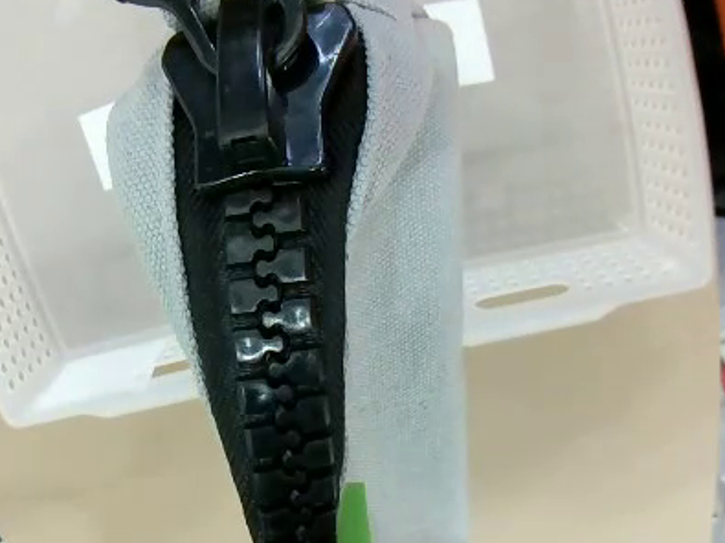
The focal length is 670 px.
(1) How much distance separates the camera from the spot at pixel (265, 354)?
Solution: About 90 mm.
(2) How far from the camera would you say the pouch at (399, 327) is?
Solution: About 141 mm.
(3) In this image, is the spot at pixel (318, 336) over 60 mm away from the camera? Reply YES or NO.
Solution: YES.
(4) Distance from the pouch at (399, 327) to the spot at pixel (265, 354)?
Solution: About 55 mm.
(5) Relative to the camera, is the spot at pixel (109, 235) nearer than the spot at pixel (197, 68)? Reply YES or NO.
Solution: NO.
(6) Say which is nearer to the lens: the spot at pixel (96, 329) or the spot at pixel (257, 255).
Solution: The spot at pixel (257, 255).
